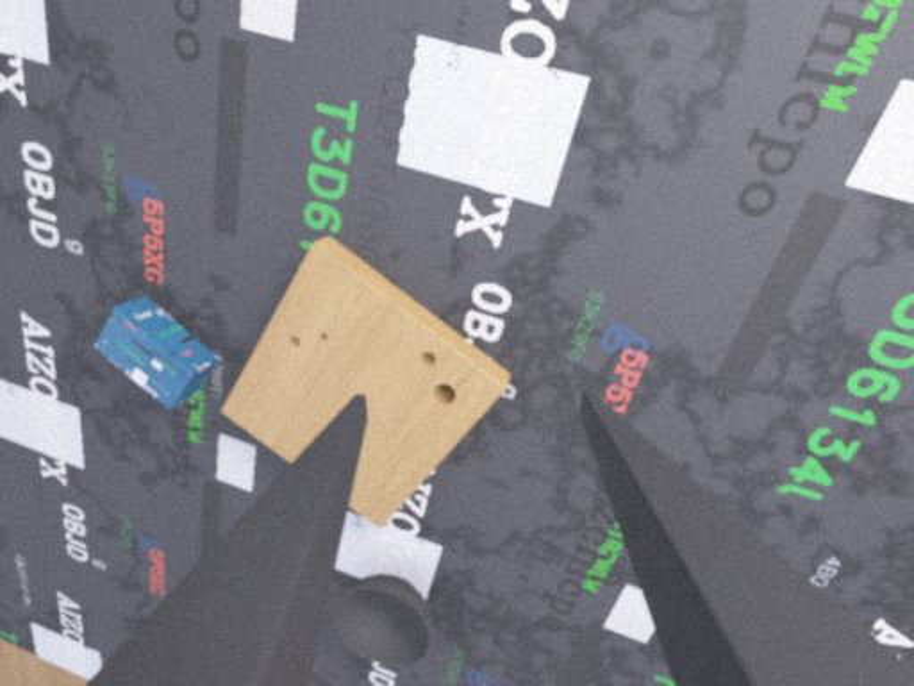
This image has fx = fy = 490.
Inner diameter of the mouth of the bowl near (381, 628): 8.5 cm
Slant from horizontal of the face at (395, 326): 0 deg
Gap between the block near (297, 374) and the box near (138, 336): 2.9 cm
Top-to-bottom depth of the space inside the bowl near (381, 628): 3.3 cm
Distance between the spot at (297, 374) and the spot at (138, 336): 12.6 cm
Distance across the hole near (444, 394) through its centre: 1.5 cm
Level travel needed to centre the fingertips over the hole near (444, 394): 10.3 cm
